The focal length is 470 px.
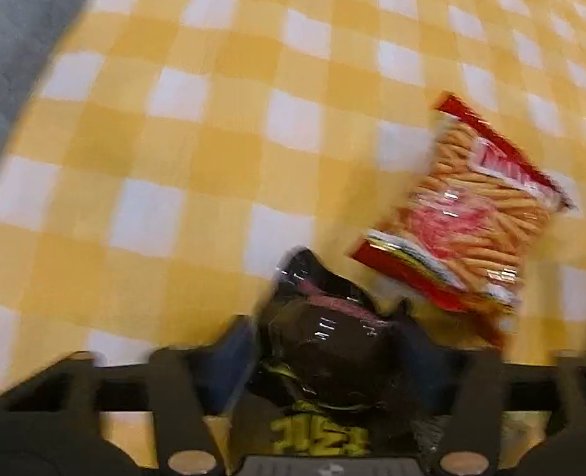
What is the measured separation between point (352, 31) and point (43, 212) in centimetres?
19.3

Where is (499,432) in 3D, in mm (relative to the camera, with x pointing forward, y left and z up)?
(65, -33, -32)

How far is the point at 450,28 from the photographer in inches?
10.99

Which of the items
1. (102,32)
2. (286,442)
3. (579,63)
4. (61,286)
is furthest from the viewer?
(579,63)

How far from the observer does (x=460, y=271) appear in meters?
0.17

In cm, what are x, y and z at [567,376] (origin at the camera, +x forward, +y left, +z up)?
(7.6, -5.3, -2.8)

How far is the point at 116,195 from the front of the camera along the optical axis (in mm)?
179

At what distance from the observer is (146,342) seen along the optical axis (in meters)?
0.16

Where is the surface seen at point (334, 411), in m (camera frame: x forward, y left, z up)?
(0.121, -0.011, -0.048)

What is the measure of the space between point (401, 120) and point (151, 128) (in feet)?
0.41

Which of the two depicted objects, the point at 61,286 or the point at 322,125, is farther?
the point at 322,125

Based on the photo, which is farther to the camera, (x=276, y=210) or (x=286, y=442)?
(x=276, y=210)

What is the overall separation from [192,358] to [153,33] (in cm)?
18.2

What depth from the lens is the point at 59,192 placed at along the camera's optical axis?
17.4cm

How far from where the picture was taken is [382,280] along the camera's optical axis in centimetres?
19.2

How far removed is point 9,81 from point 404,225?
28.60 inches

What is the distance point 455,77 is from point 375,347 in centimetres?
19.8

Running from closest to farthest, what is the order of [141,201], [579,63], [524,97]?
1. [141,201]
2. [524,97]
3. [579,63]

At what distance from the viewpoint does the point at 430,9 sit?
0.28m

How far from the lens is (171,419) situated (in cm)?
7.3

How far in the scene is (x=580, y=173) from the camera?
25.7 cm

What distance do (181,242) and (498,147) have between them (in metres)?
0.14

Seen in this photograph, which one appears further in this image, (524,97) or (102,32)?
(524,97)
